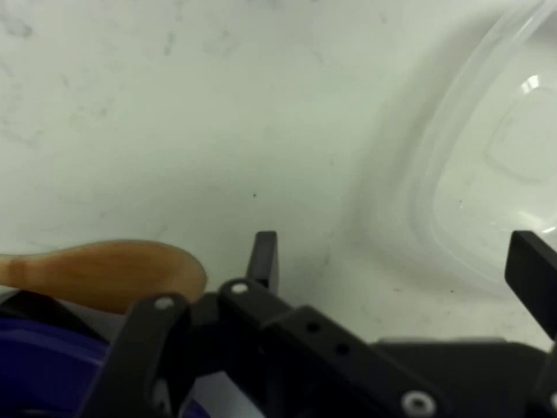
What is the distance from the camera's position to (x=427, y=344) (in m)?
0.094

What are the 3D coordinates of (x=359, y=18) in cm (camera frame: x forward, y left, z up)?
(22.2, -4.3, 10.0)

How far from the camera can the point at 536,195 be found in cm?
26.9

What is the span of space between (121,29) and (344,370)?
212 millimetres

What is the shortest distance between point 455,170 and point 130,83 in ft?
0.647

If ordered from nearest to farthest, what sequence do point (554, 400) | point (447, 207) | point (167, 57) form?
point (554, 400), point (167, 57), point (447, 207)

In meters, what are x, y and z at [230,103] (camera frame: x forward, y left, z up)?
(0.242, 0.026, 0.059)

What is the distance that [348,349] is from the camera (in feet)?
0.278

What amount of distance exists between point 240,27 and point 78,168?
0.125 m

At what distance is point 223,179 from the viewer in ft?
0.863

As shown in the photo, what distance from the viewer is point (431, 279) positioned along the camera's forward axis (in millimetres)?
298

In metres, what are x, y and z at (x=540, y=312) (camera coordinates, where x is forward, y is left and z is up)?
(0.131, -0.085, -0.033)

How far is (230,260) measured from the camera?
0.952ft

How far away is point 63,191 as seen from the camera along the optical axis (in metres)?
0.267

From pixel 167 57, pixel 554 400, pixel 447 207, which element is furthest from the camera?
pixel 447 207

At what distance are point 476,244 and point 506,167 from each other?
58 mm

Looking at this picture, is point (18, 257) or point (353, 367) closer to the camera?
point (353, 367)

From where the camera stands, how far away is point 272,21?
0.223 meters

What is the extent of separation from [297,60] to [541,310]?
0.169 metres

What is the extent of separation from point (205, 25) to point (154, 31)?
0.026 meters

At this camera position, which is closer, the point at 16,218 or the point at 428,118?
the point at 428,118

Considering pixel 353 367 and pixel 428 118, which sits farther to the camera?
pixel 428 118

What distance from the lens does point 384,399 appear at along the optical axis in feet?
0.225
